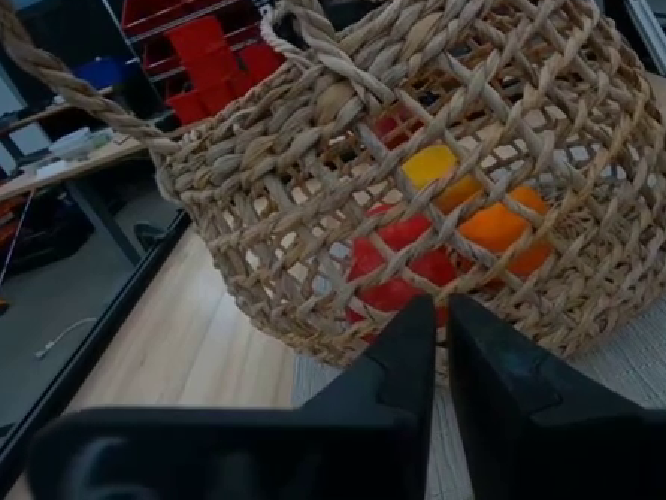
- How far forward, along the gripper's axis, is the basket at x=481, y=36 from the tips of the jaws? Tell me briefly.
- Looking down the gripper's axis, the fingertips are behind the basket at x=481, y=36 by 89 mm.
- Does the basket at x=481, y=36 lie left or right of the jaws? Tell me briefly.
- Relative to the end effector, the basket at x=481, y=36 falls on the right.
